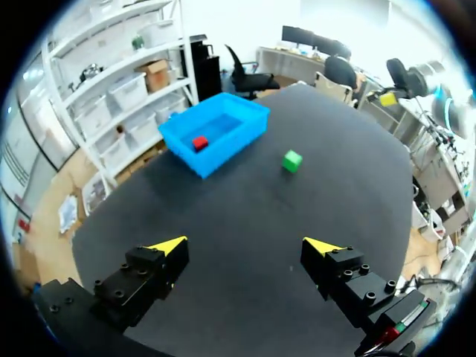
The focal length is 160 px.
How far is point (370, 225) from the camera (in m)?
0.258
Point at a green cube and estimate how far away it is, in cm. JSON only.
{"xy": [291, 160], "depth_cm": 31.7}
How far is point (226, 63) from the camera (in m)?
1.760
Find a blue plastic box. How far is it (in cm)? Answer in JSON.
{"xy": [230, 120], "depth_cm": 43.8}
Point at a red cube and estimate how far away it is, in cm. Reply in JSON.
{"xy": [201, 143], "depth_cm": 34.1}
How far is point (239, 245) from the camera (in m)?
0.246
